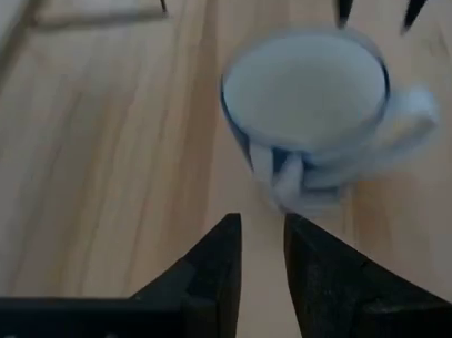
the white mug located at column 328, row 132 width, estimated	3.4 inches
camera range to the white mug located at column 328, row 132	6.7 inches
